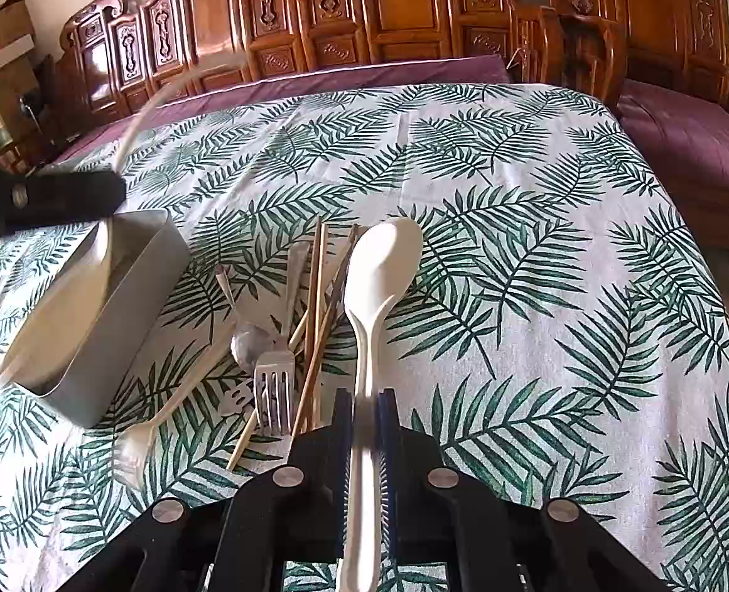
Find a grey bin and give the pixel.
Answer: (115, 316)
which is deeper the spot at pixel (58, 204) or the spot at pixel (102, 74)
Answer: spot at pixel (102, 74)
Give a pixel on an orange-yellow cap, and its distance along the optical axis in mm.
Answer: orange-yellow cap not visible
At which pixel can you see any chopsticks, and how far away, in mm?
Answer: (314, 311), 267 millimetres
